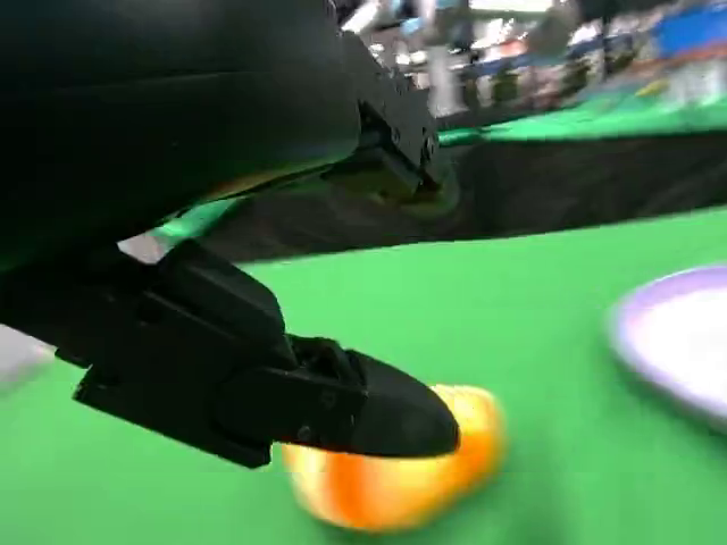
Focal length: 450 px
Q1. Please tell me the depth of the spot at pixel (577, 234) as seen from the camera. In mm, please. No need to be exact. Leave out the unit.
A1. 516

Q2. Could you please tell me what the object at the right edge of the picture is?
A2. A white plate with a purple rim

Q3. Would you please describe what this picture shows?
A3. A black robotic gripper is held over a green surface with a blurry orange and yellowish object beneath it, a white plate with a purple rim to the right, and a cluttered, blurred background.

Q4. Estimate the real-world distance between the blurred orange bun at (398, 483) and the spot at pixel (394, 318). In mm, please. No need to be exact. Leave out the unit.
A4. 228

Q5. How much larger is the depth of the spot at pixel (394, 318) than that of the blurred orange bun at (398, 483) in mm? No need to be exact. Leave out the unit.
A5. 223

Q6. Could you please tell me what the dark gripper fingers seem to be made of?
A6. Black plastic or metal

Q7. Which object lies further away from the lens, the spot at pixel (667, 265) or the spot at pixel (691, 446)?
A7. spot at pixel (667, 265)

